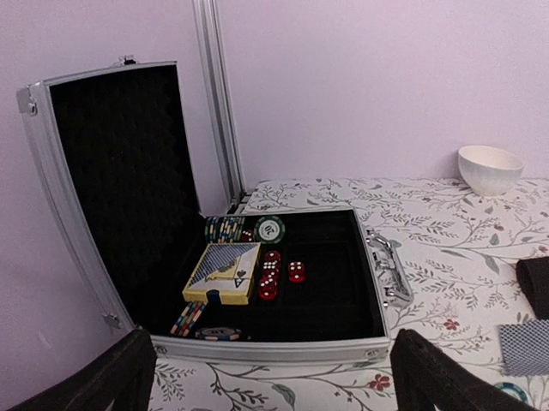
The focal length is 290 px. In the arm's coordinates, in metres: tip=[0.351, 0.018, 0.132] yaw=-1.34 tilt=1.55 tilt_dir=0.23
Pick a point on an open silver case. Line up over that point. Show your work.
Open silver case: at (283, 349)
Where the gripper would land: below the image
Error right in the image: about -0.004 m
Error up in the image: about 0.070 m
Image right, in the arm's axes = (cos(yaw), sin(yaw)) = (cos(-1.34), sin(-1.34)) = (0.229, -0.973)
Image up, in the arm's axes = (-sin(yaw), cos(yaw)) = (0.973, 0.229)
Move = error right * image right + error up * image up = -0.004 * (0.229, -0.973) + 0.070 * (0.973, 0.229) = (0.067, 0.020) m
New position = tip + move = (0.351, 0.018) + (0.067, 0.020) = (0.418, 0.038) m
Distance to move = sqrt(0.067^2 + 0.020^2) = 0.070 m
Lined up already (within 0.02 m)? 0.070 >= 0.02, so no
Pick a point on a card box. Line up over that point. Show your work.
Card box: at (221, 272)
Where the gripper would land: below the image
Error right in the image: about -0.064 m
Error up in the image: about 0.166 m
Image right, in the arm's axes = (cos(yaw), sin(yaw)) = (cos(-1.34), sin(-1.34)) = (0.229, -0.973)
Image up, in the arm's axes = (-sin(yaw), cos(yaw)) = (0.973, 0.229)
Move = error right * image right + error up * image up = -0.064 * (0.229, -0.973) + 0.166 * (0.973, 0.229) = (0.147, 0.100) m
New position = tip + move = (0.351, 0.018) + (0.147, 0.100) = (0.498, 0.118) m
Distance to move = sqrt(0.147^2 + 0.100^2) = 0.178 m
Lined up already (within 0.02 m)? 0.178 >= 0.02, so no
